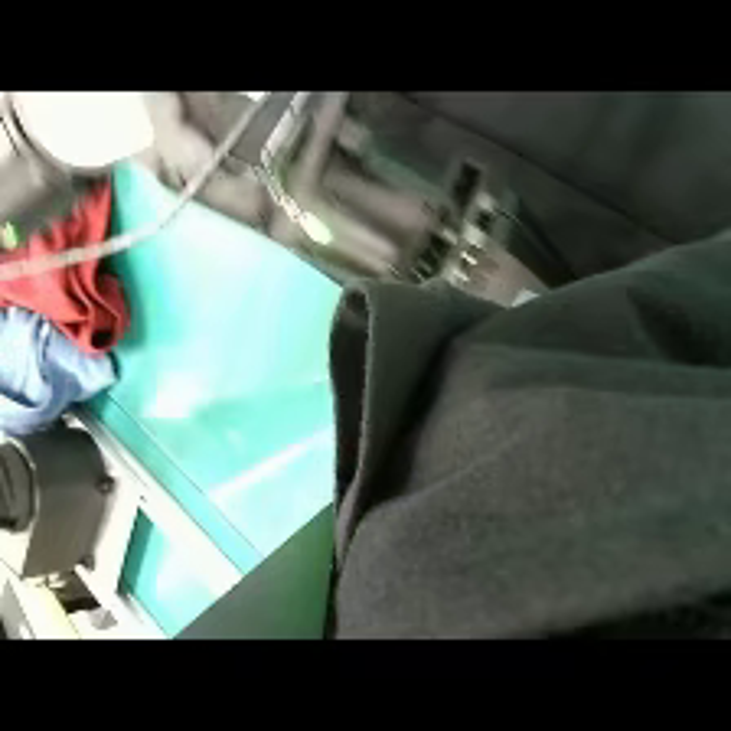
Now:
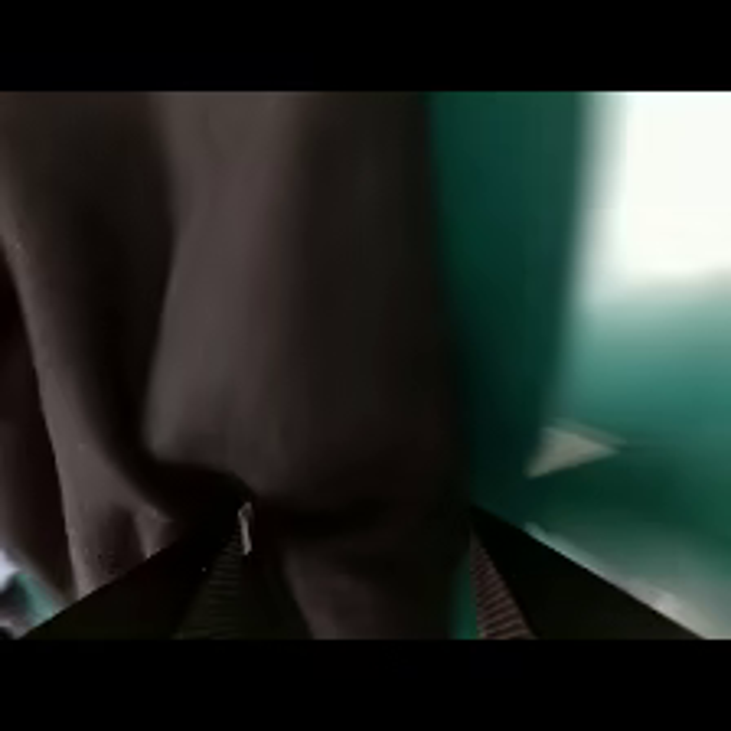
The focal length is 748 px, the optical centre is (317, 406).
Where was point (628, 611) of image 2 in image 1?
on the gripper
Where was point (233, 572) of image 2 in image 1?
on the gripper
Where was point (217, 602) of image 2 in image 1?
on the gripper
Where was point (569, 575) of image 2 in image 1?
on the gripper
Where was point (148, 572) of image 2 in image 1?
on the gripper
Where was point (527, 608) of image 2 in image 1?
on the gripper
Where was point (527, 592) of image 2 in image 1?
on the gripper
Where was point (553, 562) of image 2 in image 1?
on the gripper
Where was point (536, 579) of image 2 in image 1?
on the gripper
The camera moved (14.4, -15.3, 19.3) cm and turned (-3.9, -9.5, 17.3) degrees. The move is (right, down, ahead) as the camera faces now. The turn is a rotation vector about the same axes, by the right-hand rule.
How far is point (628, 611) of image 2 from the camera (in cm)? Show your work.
Match in image 1: it moves with the camera, so can't triangulate
Depth ≈ 11.0 cm
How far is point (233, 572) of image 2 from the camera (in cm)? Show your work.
Match in image 1: it moves with the camera, so can't triangulate
Depth ≈ 14.6 cm
